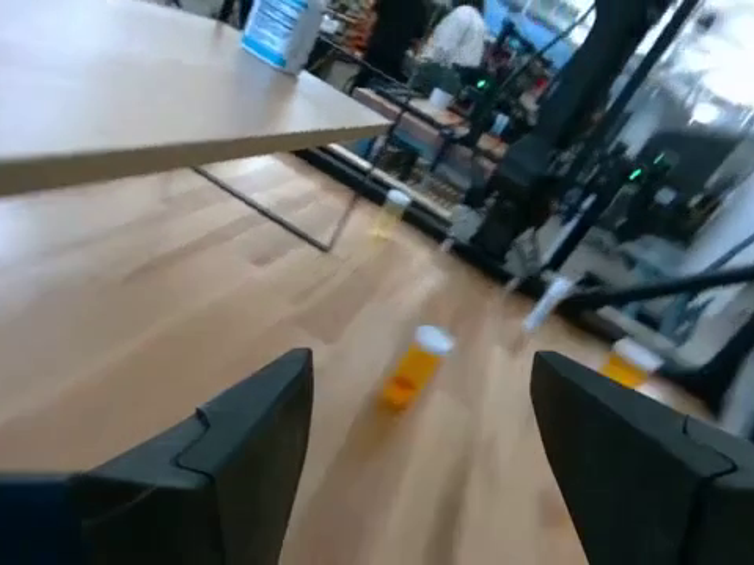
[request] what sideways move puts the gripper in line with the blue-capped bottle located at <269, 40>?
[reply] Left by 0.105 metres.
[request] At what distance from the camera does the blue-capped bottle located at <269, 40> appear?
[reply] ~0.404 metres.
